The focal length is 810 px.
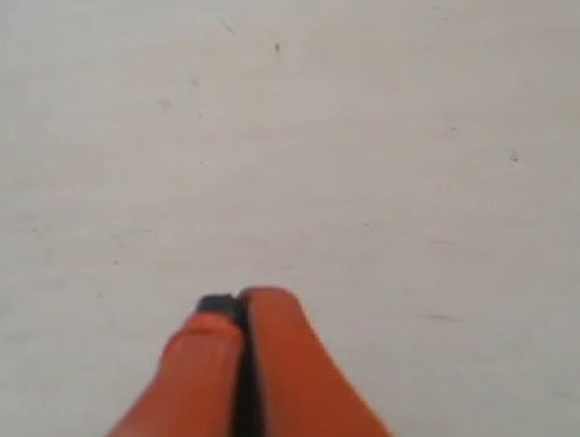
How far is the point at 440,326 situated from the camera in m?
0.34

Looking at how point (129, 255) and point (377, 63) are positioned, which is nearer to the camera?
point (129, 255)

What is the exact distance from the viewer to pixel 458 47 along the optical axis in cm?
48.3

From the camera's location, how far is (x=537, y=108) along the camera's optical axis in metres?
0.43

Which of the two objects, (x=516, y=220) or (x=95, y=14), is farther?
(x=95, y=14)

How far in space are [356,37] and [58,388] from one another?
11.21 inches

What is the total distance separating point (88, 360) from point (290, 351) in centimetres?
27.7

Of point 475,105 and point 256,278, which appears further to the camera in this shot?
point 475,105

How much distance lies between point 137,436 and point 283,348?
0.077 ft

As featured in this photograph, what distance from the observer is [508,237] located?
365mm

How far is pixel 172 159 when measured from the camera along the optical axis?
1.488ft

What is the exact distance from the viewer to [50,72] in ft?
1.84

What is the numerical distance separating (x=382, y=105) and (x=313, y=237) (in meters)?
0.11

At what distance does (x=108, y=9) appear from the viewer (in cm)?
61.7

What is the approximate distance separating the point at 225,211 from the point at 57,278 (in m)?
0.09

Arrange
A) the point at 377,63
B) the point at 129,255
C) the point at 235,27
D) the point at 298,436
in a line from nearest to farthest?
the point at 298,436
the point at 129,255
the point at 377,63
the point at 235,27

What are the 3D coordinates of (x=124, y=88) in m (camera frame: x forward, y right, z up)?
(0.522, -0.108, 0.084)

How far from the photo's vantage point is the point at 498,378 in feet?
1.03

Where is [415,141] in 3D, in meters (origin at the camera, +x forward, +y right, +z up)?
(0.425, 0.065, 0.040)

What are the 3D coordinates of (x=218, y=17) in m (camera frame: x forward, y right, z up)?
(0.571, -0.051, 0.144)

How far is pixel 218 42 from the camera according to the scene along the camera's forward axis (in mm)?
544

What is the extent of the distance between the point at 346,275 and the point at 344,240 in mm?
22

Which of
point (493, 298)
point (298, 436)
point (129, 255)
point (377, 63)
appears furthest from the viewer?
point (377, 63)
